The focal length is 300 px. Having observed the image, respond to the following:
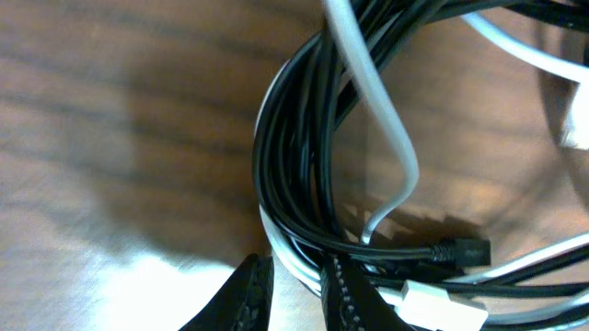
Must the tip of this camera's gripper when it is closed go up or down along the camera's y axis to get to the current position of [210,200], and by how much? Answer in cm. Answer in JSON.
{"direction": "up", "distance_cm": 2.3}

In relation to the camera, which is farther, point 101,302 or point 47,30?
point 101,302

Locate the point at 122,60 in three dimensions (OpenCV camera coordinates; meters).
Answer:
(-0.043, -0.026, 0.073)

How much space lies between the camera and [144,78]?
0.075 m

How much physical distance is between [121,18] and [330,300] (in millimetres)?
89

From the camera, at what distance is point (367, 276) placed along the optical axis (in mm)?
95

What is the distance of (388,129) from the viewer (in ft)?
0.302

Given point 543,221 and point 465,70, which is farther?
point 543,221

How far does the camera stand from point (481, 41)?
9.5cm

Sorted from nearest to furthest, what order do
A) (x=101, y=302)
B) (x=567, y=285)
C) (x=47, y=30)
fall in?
1. (x=47, y=30)
2. (x=101, y=302)
3. (x=567, y=285)

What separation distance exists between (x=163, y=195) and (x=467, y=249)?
0.104 metres

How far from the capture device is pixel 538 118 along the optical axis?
10.9 cm

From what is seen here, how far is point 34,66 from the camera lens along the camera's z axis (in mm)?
69

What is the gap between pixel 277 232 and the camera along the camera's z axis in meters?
0.090

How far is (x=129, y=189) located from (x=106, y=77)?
3.0cm

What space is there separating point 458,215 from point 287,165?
0.238 ft

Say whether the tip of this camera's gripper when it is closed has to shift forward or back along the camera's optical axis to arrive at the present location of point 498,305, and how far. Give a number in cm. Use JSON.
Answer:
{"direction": "forward", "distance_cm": 2.7}

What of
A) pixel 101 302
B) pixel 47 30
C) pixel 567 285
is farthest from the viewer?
pixel 567 285

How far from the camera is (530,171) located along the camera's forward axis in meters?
0.116

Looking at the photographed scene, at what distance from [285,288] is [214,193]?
0.043 metres

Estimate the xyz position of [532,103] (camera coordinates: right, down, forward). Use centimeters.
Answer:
(8.5, -2.3, 10.6)

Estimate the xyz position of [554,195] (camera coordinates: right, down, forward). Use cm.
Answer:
(10.7, 1.2, 12.3)

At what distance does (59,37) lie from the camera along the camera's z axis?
0.225 feet

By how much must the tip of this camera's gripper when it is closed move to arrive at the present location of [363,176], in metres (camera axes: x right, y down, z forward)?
(0.023, -0.030, 0.003)

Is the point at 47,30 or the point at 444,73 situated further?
the point at 444,73

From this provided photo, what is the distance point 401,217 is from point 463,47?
2.34 inches

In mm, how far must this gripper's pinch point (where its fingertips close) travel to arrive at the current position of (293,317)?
25
